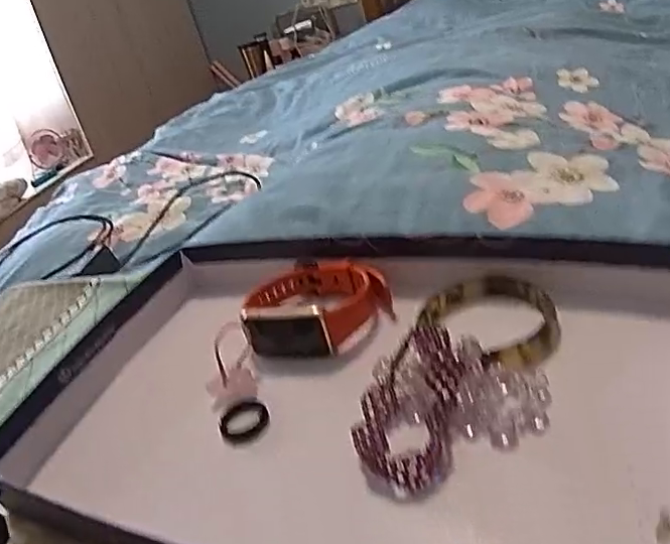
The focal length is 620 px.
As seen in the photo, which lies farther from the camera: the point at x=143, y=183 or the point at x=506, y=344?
The point at x=143, y=183
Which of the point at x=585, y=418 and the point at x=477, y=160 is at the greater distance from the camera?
The point at x=477, y=160
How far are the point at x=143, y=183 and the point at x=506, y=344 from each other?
930 millimetres
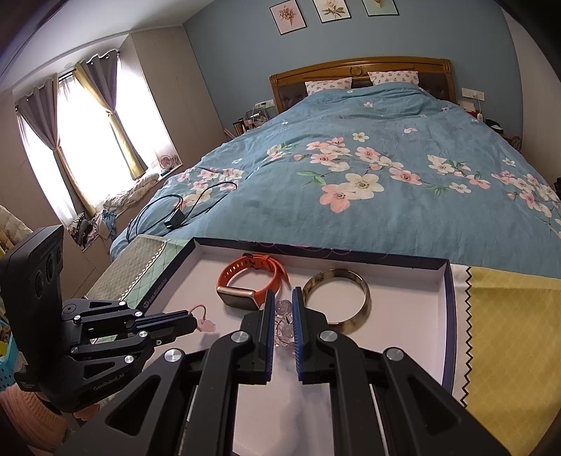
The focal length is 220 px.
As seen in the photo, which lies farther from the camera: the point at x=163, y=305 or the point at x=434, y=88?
The point at x=434, y=88
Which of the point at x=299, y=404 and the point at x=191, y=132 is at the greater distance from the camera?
The point at x=191, y=132
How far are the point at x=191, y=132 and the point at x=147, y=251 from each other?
2401 millimetres
